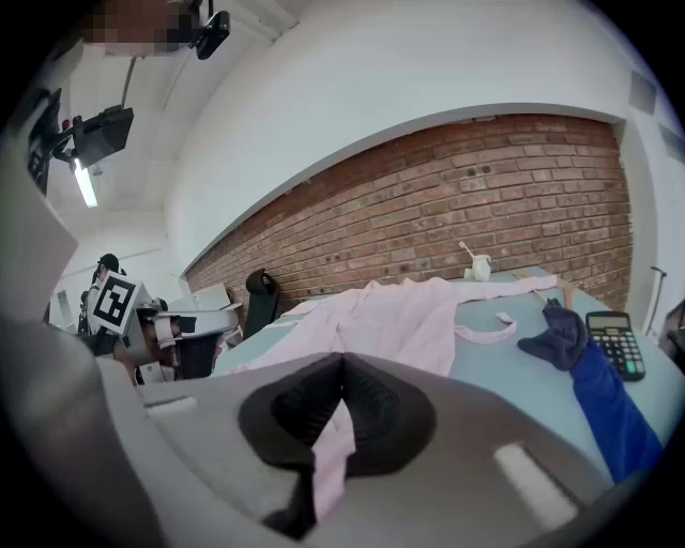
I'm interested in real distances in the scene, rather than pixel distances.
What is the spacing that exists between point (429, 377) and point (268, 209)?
1.226 metres

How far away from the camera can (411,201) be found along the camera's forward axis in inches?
25.60

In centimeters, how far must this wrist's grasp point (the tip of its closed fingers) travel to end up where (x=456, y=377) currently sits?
26.0

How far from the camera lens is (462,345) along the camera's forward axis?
0.941 ft

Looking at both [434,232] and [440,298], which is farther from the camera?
[434,232]

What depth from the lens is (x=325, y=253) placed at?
908 mm

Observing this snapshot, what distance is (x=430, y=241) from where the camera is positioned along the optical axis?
660 mm

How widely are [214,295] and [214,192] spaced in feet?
3.283

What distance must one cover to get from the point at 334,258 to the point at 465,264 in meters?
0.653

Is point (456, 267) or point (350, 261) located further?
point (350, 261)

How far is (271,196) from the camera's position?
862 millimetres

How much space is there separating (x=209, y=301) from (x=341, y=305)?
4.968 ft

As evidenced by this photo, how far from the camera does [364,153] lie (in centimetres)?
67.0

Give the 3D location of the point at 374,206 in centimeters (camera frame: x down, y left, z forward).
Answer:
(-32.5, -13.5, 72.7)

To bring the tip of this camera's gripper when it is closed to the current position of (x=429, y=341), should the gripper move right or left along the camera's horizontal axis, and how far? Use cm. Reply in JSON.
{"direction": "right", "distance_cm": 16.3}

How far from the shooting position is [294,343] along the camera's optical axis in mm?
439

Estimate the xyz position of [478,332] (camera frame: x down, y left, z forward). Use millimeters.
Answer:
(136, -310, 300)

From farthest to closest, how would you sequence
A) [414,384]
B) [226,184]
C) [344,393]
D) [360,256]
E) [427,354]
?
[226,184], [360,256], [427,354], [344,393], [414,384]

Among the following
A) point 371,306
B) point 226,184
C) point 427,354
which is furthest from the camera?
point 226,184

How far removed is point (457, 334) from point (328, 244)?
2.426 feet

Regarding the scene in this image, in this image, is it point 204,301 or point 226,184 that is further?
point 204,301

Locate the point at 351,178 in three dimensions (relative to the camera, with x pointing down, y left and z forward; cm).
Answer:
(-47.8, -2.9, 73.2)

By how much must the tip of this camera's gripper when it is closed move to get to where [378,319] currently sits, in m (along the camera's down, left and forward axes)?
(0.090, -0.110, 0.386)

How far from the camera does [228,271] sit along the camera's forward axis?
1486 mm

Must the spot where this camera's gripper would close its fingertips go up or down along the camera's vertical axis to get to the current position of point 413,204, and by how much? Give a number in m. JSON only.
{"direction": "up", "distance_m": 0.360}

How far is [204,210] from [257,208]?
2.607ft

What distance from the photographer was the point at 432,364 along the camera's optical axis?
0.244m
